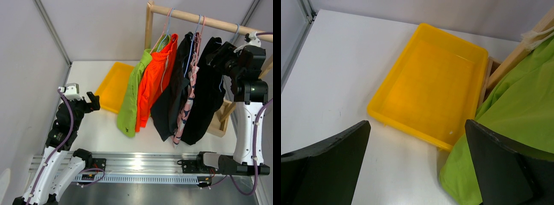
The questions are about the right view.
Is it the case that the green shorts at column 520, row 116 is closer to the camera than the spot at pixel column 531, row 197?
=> Nope.
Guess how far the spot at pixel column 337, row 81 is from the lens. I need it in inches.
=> Somewhere near 17.9 in.
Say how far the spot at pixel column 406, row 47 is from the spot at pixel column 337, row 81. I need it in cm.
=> Around 21.9 cm.
